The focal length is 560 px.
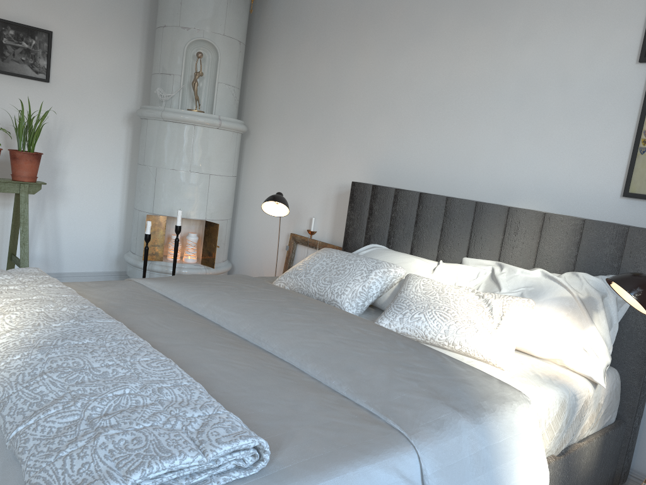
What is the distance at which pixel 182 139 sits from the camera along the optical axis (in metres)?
3.72

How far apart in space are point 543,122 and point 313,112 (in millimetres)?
1612

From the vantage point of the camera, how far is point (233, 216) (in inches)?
174

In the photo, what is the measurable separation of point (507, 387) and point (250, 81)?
10.8ft

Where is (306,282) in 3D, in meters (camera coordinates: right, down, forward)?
(-0.07, 0.13, 2.39)

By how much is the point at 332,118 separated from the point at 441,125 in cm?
86

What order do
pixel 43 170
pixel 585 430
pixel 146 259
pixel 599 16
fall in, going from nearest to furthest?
pixel 585 430
pixel 599 16
pixel 146 259
pixel 43 170

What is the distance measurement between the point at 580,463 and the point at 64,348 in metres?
1.66

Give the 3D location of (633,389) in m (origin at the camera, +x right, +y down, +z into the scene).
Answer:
(1.17, 0.51, 2.10)

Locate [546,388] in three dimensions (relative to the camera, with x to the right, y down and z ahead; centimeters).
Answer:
(70, 43, 176)

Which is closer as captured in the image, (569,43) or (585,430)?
(585,430)

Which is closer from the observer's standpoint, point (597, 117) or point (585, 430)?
point (585, 430)

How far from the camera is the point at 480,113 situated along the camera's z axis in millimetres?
2774

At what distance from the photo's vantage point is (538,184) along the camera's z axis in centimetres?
255

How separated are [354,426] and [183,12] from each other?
3.24 m

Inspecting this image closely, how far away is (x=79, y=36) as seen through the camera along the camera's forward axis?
3.83 m

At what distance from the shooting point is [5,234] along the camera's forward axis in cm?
378

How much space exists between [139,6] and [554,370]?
372 cm

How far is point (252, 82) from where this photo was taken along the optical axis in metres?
4.22

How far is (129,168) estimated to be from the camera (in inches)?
167

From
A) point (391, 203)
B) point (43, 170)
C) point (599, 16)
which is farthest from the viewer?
point (43, 170)

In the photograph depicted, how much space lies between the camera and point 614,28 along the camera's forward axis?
231 centimetres

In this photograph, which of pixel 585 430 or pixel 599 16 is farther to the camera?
pixel 599 16
